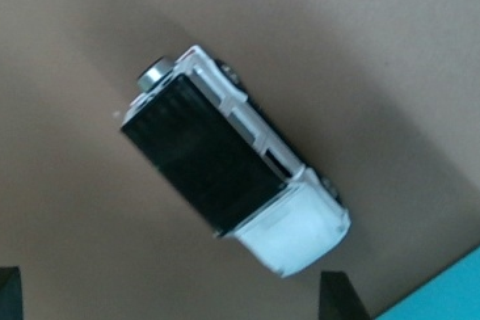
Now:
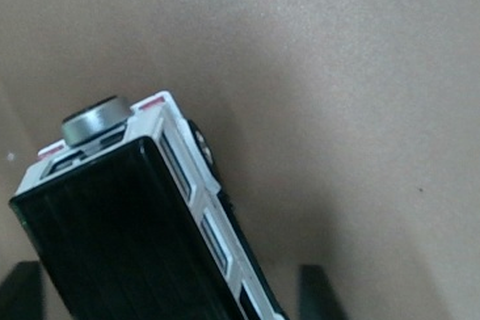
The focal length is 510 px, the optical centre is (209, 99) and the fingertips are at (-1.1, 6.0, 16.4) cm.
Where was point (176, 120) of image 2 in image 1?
[204, 61]
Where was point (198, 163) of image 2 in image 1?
[225, 83]
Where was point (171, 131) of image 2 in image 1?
[201, 68]
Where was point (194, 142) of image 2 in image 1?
[220, 72]
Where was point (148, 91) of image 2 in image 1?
[185, 47]
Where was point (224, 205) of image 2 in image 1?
[252, 104]
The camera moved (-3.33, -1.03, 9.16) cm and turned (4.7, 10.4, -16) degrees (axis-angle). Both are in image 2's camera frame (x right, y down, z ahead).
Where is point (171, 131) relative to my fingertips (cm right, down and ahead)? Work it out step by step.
In image 1: (201, 68)
Lens distortion: small
Corrected for the turn = (201, 68) rotated by (-4.7, -10.4, 16) degrees = (112, 95)
Disparity in x = 112 - 171 = -59 px
Pixels from centre = 112 - 209 = -97 px
Depth = (focal length * move right - pixels from centre * move ahead) / disparity = (510 * (-3.33) - (-97) * 9.16) / (-59) = (-1698.3 - (-888.52)) / (-59) = -809.78 / (-59) = 13.7 cm
Right of the camera = (x - centre x) * depth / focal length = (171 - 209) * 13.7 / 510 = -1.0 cm
Down from the camera = (y - centre y) * depth / focal length = (131 - 99) * 13.7 / 510 = 0.9 cm
Offset = (right, down, depth) - fingertips = (-1.0, 0.9, 13.7) - (-1.1, 6.0, 16.4) = (0.1, -5.1, -2.7) cm
Is that point where the fingertips would close? no
